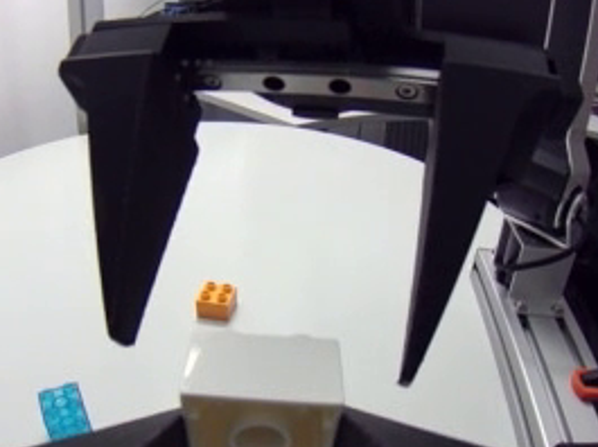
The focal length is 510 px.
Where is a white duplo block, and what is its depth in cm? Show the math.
Position in the image: (262, 389)
Opposite edges: (182, 404), (340, 416)
Apparent size = √((340 − 182)² + (416 − 404)²) = 158 px
Actual size ≈ 3.0 cm
Distance from the camera = focal length × actual size / apparent size = 510 × 3.0 / 158 = 9.7 cm
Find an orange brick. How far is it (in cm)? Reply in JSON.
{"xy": [217, 296], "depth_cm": 47.3}
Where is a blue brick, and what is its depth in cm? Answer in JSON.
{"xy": [62, 400], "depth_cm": 33.5}
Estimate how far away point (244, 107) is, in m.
1.14
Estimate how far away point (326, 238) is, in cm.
61.0
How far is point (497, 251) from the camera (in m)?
0.47
